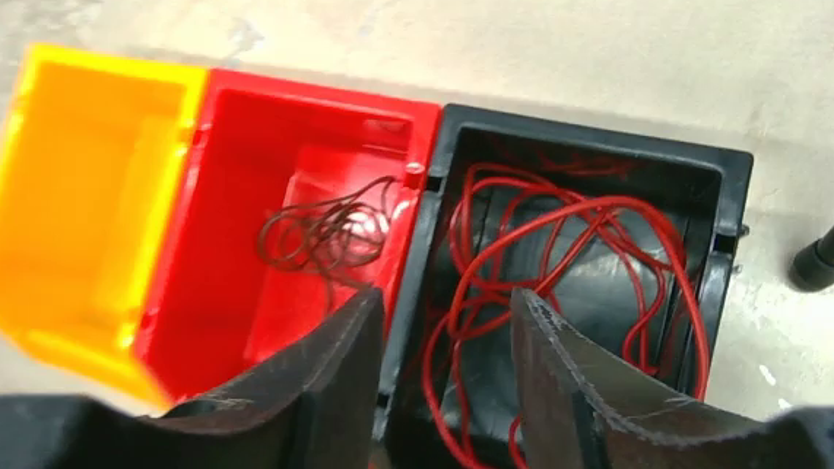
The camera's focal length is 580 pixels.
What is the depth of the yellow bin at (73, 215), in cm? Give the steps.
Physical size ≈ 17.5 cm
Opposite edges: (61, 366), (102, 56)
Apparent size = sqrt((102 - 61)^2 + (366 - 56)^2) = 313 px
Depth = focal length * physical size / apparent size = 580 * 17.5 / 313 = 32.4 cm
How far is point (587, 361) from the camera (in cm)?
9.4
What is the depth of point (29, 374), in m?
0.38
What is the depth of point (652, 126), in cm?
29.1
